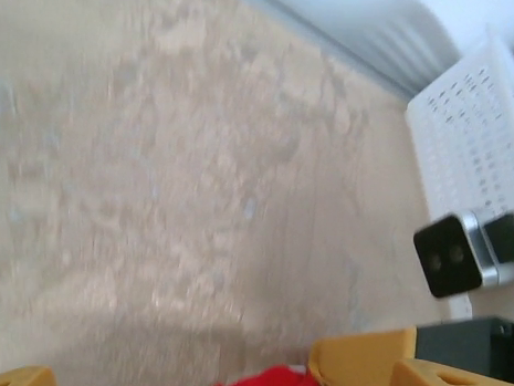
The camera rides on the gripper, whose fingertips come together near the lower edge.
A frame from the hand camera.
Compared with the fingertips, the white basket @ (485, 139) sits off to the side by 10 in to the right.
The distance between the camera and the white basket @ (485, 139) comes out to 16 in.
